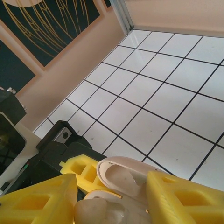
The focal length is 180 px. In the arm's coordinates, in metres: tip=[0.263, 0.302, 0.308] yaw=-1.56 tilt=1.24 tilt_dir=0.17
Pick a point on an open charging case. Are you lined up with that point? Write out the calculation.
Open charging case: pixel (119, 179)
Spot straight below the gripper: (122, 190)
Error right in the image ≈ -0.001 m
Error up in the image ≈ 0.005 m
Image right, in the arm's axes = (cos(yaw), sin(yaw)) = (cos(-1.56), sin(-1.56)) = (0.011, -1.000)
Image up, in the arm's axes = (-sin(yaw), cos(yaw)) = (1.000, 0.011)
Move = error right * image right + error up * image up = -0.001 * (0.011, -1.000) + 0.005 * (1.000, 0.011) = (0.005, 0.001) m
Goal = tip + move = (0.263, 0.302) + (0.005, 0.001) = (0.268, 0.303) m
Distance to move = sqrt(0.005^2 + 0.001^2) = 0.005 m
Lined up (within 0.02 m)? 0.005 < 0.02, so yes
